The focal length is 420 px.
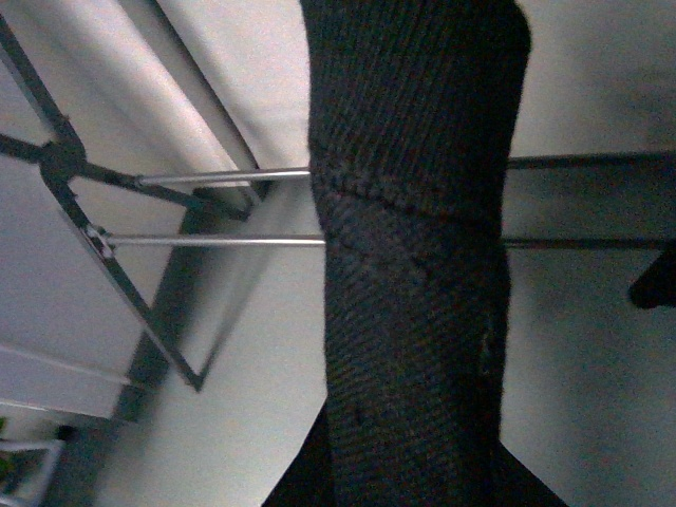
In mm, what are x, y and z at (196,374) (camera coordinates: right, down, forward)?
(-419, 344, 1244)

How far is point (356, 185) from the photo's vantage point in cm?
6.4

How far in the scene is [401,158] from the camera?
62 mm

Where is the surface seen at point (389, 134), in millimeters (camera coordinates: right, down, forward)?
(8, -18, 62)

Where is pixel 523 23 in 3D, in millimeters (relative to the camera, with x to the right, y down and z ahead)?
(29, -37, 66)

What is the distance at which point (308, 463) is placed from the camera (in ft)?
0.204

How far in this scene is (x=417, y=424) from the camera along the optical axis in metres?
0.062

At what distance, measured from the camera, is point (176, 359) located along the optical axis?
1181mm

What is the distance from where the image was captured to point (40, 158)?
800 millimetres

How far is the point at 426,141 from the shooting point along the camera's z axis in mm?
62

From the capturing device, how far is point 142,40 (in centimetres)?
97.3

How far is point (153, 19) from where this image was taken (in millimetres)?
980
